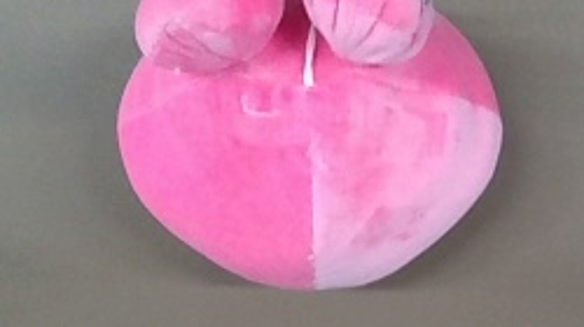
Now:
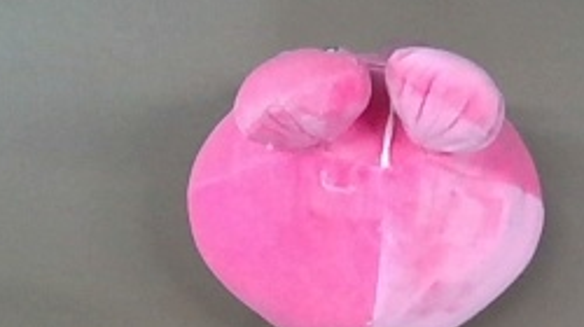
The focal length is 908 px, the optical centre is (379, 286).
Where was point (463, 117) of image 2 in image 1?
[381, 22]
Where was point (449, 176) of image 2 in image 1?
[382, 91]
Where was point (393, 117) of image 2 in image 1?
[313, 30]
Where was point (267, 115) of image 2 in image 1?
[165, 35]
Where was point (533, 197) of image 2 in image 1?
[486, 109]
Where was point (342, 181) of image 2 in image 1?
[264, 104]
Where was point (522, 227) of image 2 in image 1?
[475, 143]
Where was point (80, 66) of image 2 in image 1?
[3, 4]
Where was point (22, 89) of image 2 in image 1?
out of view
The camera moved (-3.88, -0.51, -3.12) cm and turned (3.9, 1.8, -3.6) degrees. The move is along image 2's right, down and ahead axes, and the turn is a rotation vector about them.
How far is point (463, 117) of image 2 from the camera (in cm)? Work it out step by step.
In image 1: (381, 22)
Lens distortion: small
Corrected for the turn = (381, 22) rotated by (-3.9, -1.8, 3.6) degrees = (367, 88)
Parallax in x = 367 - 463 = -96 px
Pixels from centre = 367 - 379 = -12 px
Depth = (focal length × move right - pixels from centre × move ahead) / parallax = (908 × (-3.88) - (-12) × (-3.12)) / (-96) = (-3523.04 - 37.44) / (-96) = -3560.48 / (-96) = 37.1 cm
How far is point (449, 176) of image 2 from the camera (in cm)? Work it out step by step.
In image 1: (382, 91)
Lens distortion: small
Corrected for the turn = (382, 91) rotated by (-3.9, -1.8, 3.6) degrees = (364, 154)
Parallax in x = 364 - 449 = -85 px
Pixels from centre = 364 - 379 = -15 px
Depth = (focal length × move right - pixels from centre × move ahead) / parallax = (908 × (-3.88) - (-15) × (-3.12)) / (-85) = (-3523.04 - 46.8) / (-85) = -3569.84 / (-85) = 42.0 cm
